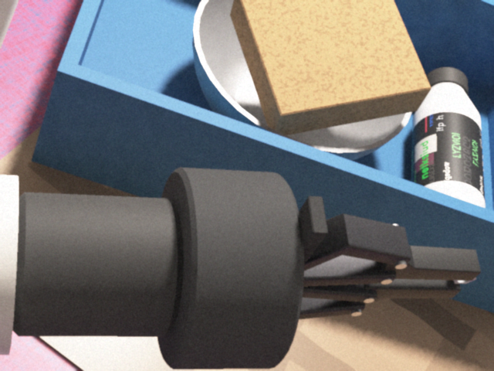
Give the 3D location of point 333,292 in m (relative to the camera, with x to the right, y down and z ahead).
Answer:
(0.036, 0.045, 0.392)

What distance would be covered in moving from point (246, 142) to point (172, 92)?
113 millimetres

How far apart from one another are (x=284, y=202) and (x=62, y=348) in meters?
0.16

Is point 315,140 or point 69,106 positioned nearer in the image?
point 69,106

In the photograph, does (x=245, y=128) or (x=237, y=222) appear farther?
(x=245, y=128)

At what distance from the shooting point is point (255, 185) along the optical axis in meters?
0.36

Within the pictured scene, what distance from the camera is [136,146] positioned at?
0.49 m

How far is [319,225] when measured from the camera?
343mm

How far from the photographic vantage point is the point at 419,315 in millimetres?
545

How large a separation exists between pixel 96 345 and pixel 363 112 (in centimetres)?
19.5

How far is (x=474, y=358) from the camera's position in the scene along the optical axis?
0.54 meters

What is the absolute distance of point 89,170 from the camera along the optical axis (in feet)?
1.68

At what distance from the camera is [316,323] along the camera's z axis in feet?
1.69

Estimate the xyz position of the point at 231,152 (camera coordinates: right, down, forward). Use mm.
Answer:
(-8, -17, 486)

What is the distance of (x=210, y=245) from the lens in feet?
1.11

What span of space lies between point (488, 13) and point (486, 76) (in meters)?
0.06

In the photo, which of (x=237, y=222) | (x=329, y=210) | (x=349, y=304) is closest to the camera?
(x=237, y=222)

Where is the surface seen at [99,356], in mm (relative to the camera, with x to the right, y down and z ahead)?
(-73, 84, 458)

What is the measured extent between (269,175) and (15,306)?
0.11m

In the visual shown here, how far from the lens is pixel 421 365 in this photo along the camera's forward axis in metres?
0.53

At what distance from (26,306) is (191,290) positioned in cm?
6.0

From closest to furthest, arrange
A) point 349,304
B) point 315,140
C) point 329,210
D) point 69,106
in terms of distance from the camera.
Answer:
1. point 349,304
2. point 69,106
3. point 329,210
4. point 315,140
